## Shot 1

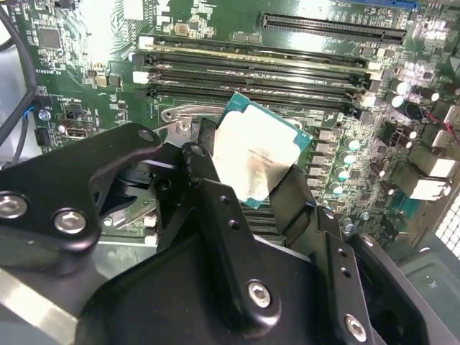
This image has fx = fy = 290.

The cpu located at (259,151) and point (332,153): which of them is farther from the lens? point (332,153)
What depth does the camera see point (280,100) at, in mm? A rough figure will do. 202 mm
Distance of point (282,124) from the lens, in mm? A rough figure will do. 139 mm
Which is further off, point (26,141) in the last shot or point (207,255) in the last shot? point (26,141) in the last shot
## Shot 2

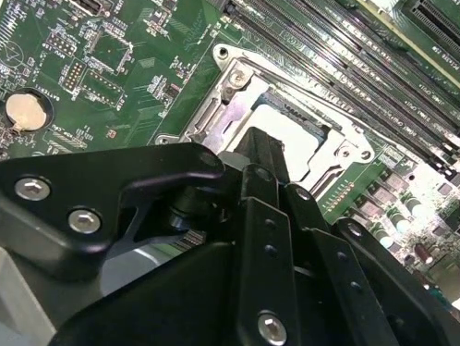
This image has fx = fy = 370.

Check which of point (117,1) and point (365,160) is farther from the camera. point (365,160)
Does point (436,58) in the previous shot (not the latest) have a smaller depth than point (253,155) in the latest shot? no
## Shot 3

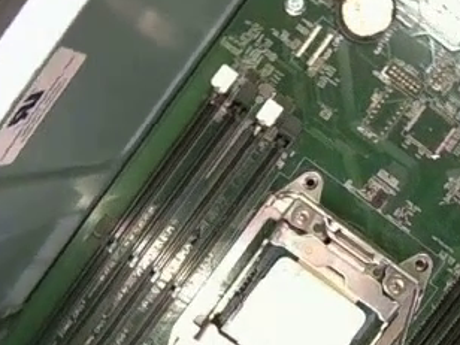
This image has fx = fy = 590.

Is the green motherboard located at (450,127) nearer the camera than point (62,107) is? no
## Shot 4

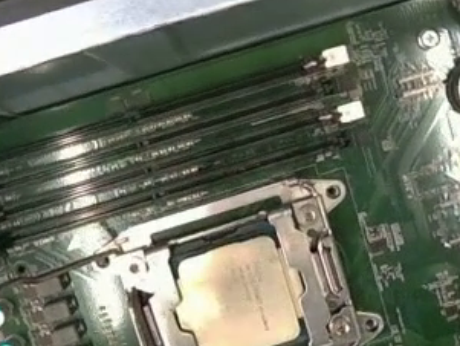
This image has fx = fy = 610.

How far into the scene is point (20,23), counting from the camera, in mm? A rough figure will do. 87 mm
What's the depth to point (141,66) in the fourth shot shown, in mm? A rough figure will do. 209 mm
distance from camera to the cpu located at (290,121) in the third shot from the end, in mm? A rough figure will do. 185 mm
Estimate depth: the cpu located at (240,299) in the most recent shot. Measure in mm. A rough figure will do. 236 mm
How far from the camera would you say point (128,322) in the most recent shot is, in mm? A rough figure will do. 246 mm
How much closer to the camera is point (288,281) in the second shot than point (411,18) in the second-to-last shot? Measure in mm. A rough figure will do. 154 mm
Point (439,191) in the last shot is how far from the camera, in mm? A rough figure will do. 240 mm
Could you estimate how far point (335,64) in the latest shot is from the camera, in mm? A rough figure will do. 220 mm
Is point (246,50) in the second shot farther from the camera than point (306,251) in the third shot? no
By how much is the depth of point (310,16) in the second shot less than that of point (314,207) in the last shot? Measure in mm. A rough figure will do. 66 mm
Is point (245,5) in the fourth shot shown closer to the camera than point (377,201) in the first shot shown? yes
